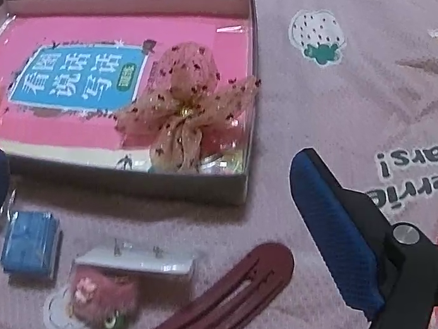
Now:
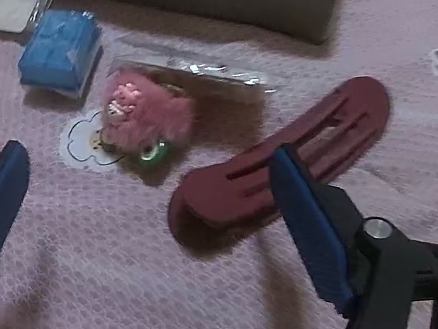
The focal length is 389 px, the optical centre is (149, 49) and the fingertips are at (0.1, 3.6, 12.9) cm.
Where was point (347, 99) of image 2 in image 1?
[257, 262]
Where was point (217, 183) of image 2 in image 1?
out of view
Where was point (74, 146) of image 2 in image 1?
[55, 317]
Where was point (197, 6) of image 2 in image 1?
[135, 189]
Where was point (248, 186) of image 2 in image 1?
out of view
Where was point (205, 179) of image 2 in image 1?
out of view
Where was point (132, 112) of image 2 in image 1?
[93, 299]
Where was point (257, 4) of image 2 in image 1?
[182, 187]
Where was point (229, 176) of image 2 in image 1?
out of view
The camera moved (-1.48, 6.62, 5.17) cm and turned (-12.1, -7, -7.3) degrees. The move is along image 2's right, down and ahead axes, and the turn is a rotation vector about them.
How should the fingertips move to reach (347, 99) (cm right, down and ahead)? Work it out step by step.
Match in image 1: (257, 262)
Lens distortion: too large to triangulate
Depth by eye: about 15.7 cm
Right of the camera: about 8.9 cm
Down from the camera: about 2.2 cm
From the fingertips = (right, down, depth) - fingertips = (8.9, 2.2, 15.7) - (0.1, 3.6, 12.9) = (8.8, -1.4, 2.8) cm
Between the fingers? no
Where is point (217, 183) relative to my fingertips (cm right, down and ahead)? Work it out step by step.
Match in image 1: out of view, so can't triangulate
Depth by eye: about 13.2 cm
Right of the camera: about 2.4 cm
Down from the camera: about 4.8 cm
From the fingertips = (right, down, depth) - fingertips = (2.4, 4.8, 13.2) - (0.1, 3.6, 12.9) = (2.3, 1.2, 0.3) cm
Between the fingers? maybe
